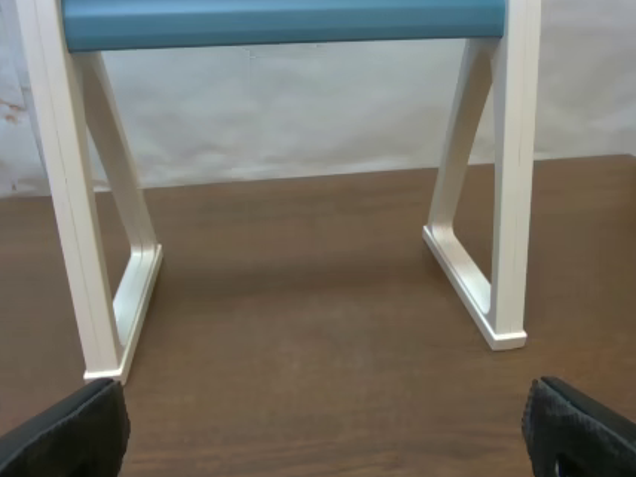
The distance between the lens and the point at (391, 100) is 60.6 cm.
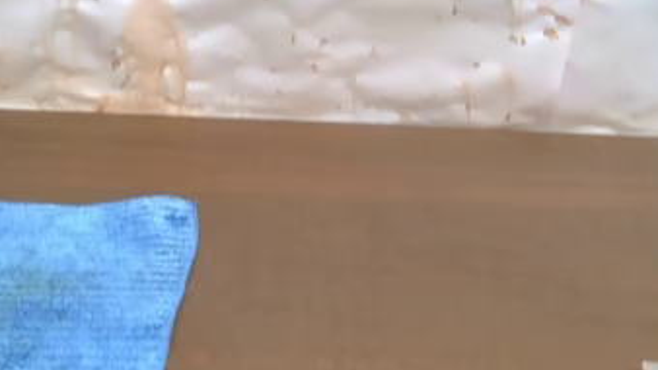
The distance between the lens and the point at (417, 158) is 56.9 cm.
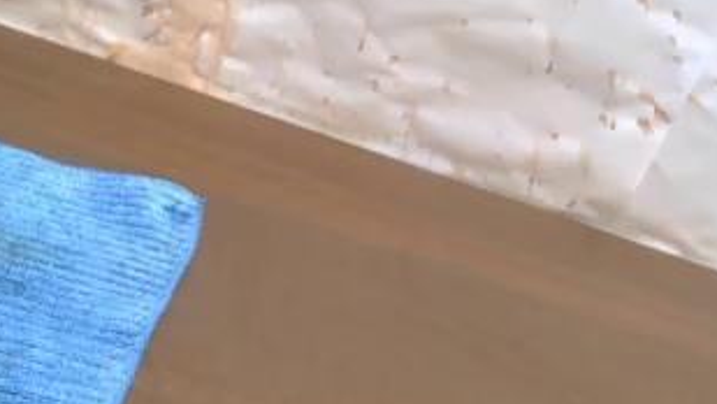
The distance between the lens and the point at (520, 22) is 58.7 cm.
